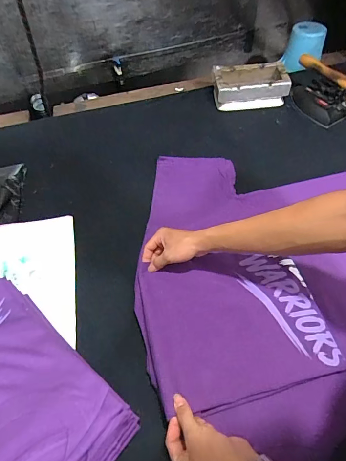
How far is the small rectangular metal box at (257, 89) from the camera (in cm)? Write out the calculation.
Opposite edges: (213, 89), (291, 83)
Physical span: about 24.5 cm
Span in pixels = sqrt((291 - 213)^2 + (89 - 83)^2) = 78 px
Focal length: about 320 px
Depth = focal length * physical span / span in pixels = 320 * 24.5 / 78 = 100.5 cm
